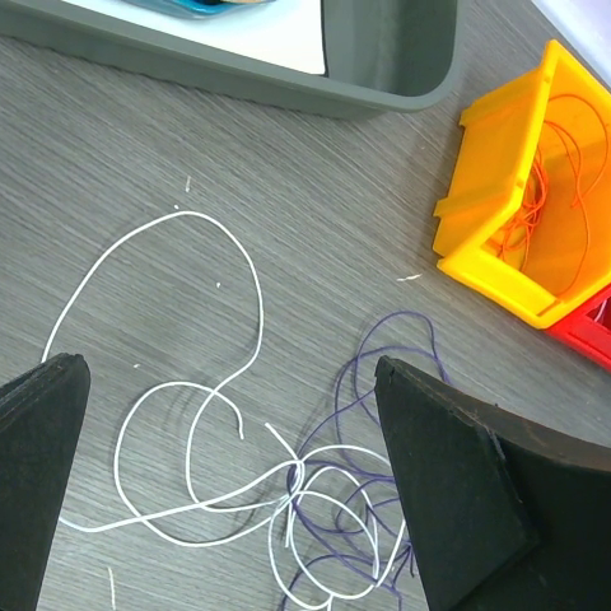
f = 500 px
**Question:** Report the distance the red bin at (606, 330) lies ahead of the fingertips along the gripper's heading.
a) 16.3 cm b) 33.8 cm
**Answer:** a)

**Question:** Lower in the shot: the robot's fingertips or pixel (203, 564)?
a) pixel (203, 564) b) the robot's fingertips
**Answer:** a)

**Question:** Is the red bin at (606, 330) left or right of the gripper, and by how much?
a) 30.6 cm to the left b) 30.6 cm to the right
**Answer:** b)

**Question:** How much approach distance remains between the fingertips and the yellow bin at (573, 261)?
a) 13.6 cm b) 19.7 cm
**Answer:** b)

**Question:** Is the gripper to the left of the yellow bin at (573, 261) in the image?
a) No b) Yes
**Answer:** b)

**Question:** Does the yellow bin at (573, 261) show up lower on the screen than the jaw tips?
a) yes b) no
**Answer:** b)

